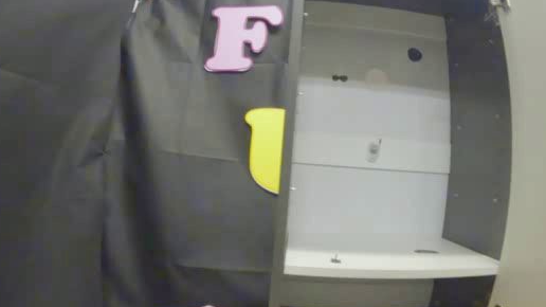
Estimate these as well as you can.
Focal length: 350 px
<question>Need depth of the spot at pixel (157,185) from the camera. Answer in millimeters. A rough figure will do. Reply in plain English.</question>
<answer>Approximately 1125 millimetres.</answer>
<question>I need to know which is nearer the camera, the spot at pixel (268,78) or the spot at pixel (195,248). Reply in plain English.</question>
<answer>Pretty sure it's the spot at pixel (195,248).</answer>
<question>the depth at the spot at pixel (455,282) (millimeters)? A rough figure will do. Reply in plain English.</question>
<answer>578 millimetres from the camera.</answer>
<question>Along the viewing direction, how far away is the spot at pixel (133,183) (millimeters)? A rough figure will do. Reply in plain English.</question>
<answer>The camera is 1134 millimetres from the spot at pixel (133,183).</answer>
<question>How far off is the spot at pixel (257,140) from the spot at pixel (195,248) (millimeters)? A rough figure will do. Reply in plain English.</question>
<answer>My estimate is 477 millimetres.</answer>
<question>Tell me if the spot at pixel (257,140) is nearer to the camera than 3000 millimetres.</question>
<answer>yep</answer>
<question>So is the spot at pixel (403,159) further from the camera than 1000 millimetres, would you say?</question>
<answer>nope</answer>
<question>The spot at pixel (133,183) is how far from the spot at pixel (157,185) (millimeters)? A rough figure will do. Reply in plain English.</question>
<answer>Roughly 95 millimetres in a straight line.</answer>
